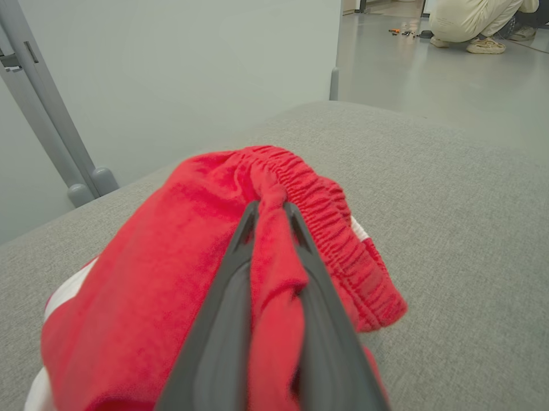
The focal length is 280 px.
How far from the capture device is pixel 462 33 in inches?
73.32

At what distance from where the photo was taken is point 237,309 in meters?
0.06

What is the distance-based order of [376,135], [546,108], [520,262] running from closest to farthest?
1. [520,262]
2. [376,135]
3. [546,108]

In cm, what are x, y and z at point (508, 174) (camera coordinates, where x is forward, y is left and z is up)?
(32.5, -27.1, 3.6)

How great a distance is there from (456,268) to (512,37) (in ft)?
10.19

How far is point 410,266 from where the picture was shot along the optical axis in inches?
8.88

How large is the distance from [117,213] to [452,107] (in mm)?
1634

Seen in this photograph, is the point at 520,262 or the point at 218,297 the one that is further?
the point at 520,262

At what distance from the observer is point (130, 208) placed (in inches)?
11.34

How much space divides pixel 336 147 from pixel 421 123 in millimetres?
169

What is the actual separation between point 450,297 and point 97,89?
63.0 cm

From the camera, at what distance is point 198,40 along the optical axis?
61.8 centimetres

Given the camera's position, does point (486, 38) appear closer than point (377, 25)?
Yes

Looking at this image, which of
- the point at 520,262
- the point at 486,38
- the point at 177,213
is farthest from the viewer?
the point at 486,38

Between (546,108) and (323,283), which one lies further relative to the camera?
(546,108)

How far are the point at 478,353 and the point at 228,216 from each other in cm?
19.0

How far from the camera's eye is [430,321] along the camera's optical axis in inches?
7.63

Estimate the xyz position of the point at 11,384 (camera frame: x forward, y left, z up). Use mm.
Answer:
(157, 161, -111)

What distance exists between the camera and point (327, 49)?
39.18 inches

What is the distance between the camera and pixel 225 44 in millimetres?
678

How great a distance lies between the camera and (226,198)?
0.332 ft

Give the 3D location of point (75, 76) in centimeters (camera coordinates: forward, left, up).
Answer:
(47.2, 36.0, 23.5)

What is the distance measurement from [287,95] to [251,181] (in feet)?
2.99
